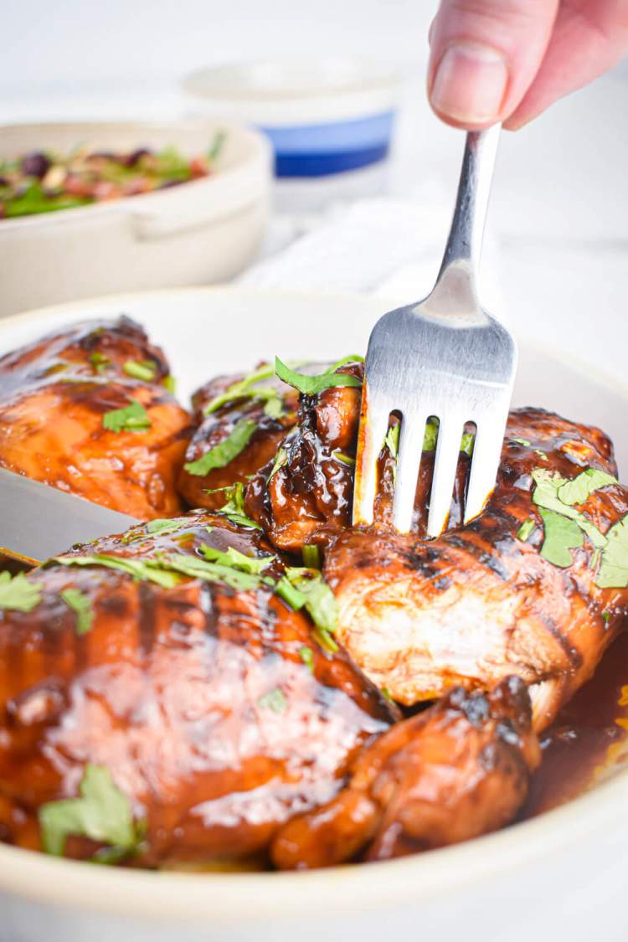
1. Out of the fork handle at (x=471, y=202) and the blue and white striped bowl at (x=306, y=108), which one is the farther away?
the blue and white striped bowl
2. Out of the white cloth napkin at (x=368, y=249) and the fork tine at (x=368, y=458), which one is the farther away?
the white cloth napkin
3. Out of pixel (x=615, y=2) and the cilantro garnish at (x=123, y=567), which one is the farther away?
pixel (x=615, y=2)
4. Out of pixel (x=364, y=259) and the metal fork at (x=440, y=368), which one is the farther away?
pixel (x=364, y=259)
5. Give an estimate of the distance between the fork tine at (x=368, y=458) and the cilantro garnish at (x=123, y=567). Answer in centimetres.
4.9 centimetres
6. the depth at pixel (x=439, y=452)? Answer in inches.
8.9 inches
